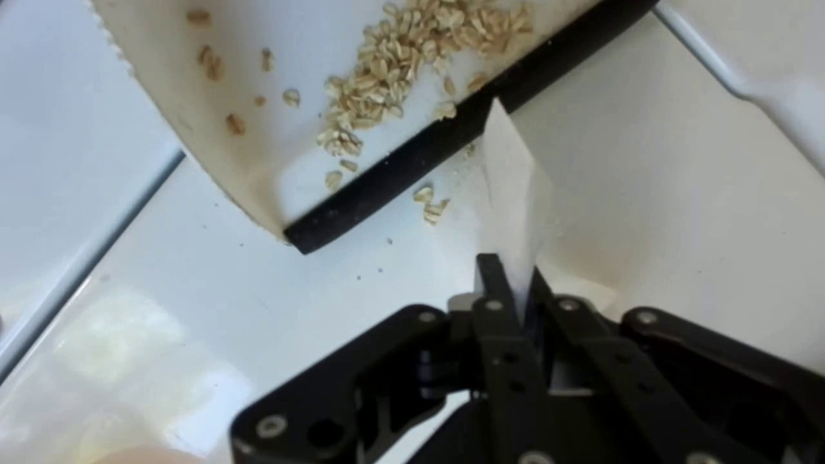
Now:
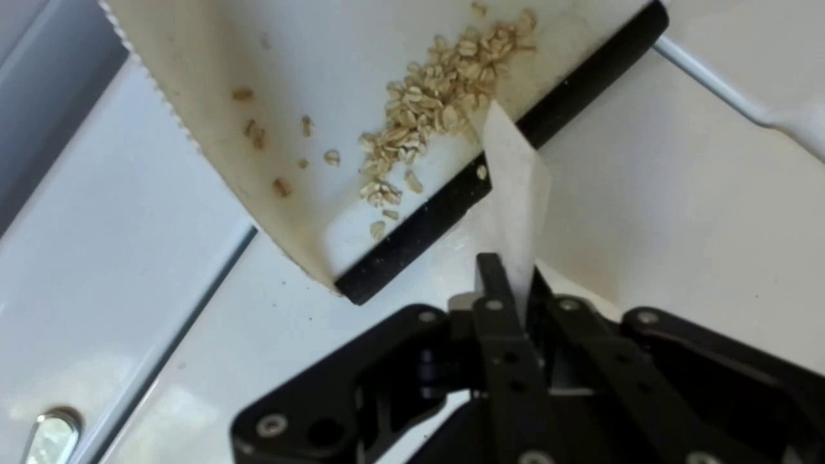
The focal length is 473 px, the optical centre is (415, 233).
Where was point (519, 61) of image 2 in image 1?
[503, 14]
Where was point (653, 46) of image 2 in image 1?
[653, 10]
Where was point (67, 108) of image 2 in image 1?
out of view
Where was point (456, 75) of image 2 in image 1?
[436, 24]
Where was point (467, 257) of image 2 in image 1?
[426, 218]
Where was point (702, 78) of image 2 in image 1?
[699, 52]
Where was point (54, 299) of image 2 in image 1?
out of view
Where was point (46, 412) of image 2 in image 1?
out of view
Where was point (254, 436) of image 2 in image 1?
on the gripper
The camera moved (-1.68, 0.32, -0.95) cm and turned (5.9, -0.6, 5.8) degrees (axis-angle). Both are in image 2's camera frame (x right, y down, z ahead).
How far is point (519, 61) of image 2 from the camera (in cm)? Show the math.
In image 1: (503, 14)
Lens distortion: small
With the camera's turn undone = (503, 14) rotated by (-5.9, 0.6, -5.8) degrees = (485, 63)
Shift in x = 485 - 519 = -34 px
Pixels from centre = 485 - 415 = 70 px
Depth = (focal length * move right - pixels from centre * move ahead) / shift = (473 * (-1.68) - 70 * (-0.95)) / (-34) = (-794.64 - (-66.5)) / (-34) = -728.14 / (-34) = 21.4 cm
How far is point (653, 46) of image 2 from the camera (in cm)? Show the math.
In image 1: (653, 10)
Lens distortion: small
With the camera's turn undone = (653, 10) rotated by (-5.9, 0.6, -5.8) degrees = (628, 44)
Shift in x = 628 - 653 = -25 px
Pixels from centre = 628 - 415 = 213 px
Depth = (focal length * move right - pixels from centre * move ahead) / shift = (473 * (-1.68) - 213 * (-0.95)) / (-25) = (-794.64 - (-202.35)) / (-25) = -592.29 / (-25) = 23.7 cm
